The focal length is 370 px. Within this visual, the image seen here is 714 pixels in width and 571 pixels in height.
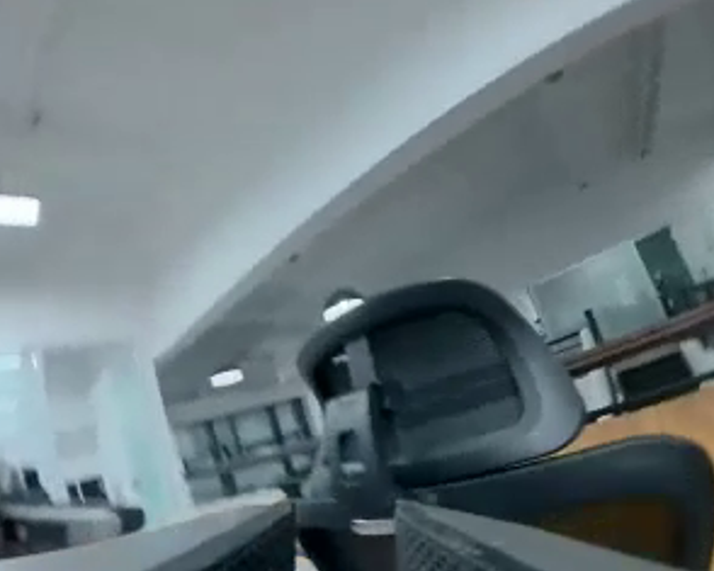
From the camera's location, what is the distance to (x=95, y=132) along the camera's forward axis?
2.475 meters

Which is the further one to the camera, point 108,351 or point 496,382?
point 108,351

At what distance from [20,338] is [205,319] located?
170.1cm

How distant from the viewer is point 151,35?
6.599ft

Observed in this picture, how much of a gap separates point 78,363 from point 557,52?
4180 mm

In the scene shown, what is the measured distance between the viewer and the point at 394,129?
1.750 meters

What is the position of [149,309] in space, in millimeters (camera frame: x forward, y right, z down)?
(3563, -2199, 226)

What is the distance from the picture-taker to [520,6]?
4.528 feet

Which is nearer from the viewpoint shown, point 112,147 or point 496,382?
point 496,382

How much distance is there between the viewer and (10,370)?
2.316 m

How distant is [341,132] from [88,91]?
76.12 inches

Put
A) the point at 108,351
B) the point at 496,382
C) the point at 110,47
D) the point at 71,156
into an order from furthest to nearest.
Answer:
the point at 108,351
the point at 71,156
the point at 110,47
the point at 496,382

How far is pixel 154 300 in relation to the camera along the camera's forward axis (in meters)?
3.558

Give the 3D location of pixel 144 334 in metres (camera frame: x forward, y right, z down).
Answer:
(3.440, -2.197, 0.470)

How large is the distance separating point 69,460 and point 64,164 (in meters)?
2.597

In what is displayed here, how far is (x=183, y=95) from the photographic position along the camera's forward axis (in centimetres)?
246.7

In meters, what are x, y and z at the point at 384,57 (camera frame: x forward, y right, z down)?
(1.856, 0.154, -1.248)

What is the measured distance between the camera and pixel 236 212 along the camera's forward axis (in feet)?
8.560

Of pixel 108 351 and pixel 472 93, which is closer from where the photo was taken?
pixel 472 93

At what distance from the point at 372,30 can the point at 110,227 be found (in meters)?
3.029

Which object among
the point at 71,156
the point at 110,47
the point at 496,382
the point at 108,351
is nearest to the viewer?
the point at 496,382

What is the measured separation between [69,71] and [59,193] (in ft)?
4.198

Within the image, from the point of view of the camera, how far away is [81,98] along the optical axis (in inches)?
86.24
